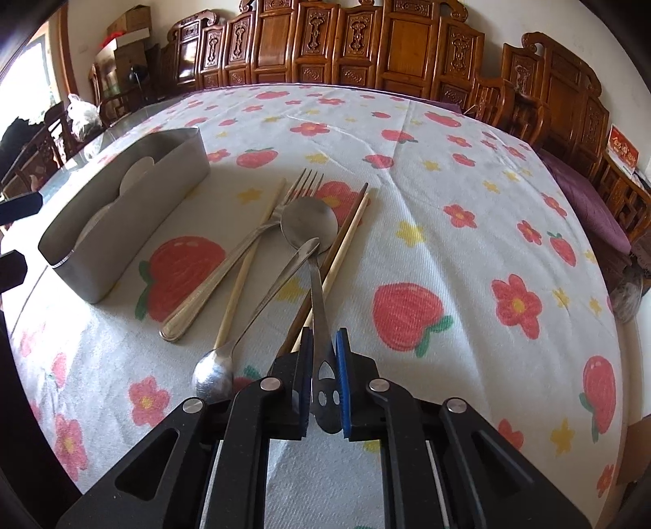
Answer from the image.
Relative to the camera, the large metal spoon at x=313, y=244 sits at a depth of 6.7in.
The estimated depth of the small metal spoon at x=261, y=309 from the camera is 5.9in.
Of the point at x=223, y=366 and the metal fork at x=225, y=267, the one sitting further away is the metal fork at x=225, y=267.
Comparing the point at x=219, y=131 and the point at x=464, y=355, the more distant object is the point at x=219, y=131.
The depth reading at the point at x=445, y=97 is 32.9in.
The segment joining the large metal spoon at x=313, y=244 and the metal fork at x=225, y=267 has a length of 2.5in.
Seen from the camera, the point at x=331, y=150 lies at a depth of 10.7in.
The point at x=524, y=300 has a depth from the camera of 6.0in.
